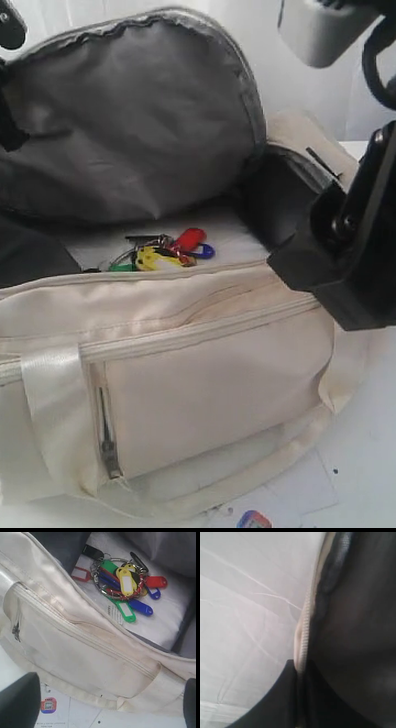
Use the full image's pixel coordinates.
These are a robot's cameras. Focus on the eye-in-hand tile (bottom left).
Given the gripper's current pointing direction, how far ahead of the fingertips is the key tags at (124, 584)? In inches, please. 11.0
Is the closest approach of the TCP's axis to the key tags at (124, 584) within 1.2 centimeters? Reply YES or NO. NO
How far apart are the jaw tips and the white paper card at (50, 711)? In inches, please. 11.8
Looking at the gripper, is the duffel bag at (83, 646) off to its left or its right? left
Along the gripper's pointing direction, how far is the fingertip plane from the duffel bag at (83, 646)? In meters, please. 0.161
